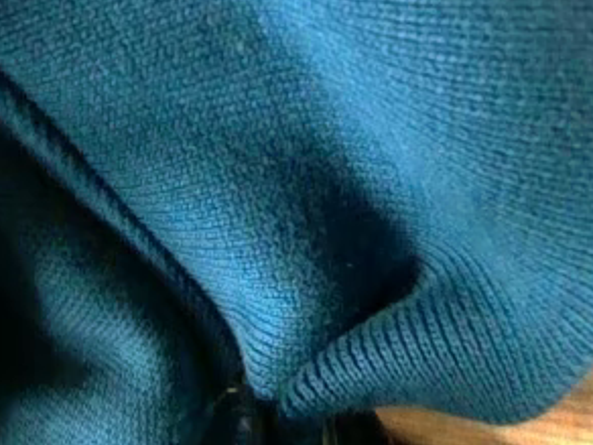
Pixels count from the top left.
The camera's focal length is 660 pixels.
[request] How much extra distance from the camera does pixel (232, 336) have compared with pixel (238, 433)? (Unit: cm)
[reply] 2.2
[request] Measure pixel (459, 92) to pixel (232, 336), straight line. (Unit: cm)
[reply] 4.9
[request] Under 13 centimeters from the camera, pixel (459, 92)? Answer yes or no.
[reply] yes
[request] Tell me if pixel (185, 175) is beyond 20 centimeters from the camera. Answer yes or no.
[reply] no
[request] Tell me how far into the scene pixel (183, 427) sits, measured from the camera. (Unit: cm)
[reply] 10.0
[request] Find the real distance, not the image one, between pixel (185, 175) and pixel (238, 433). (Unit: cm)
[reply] 3.2
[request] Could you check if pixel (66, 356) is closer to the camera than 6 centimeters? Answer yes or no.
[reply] no
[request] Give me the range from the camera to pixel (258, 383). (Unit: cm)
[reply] 9.1
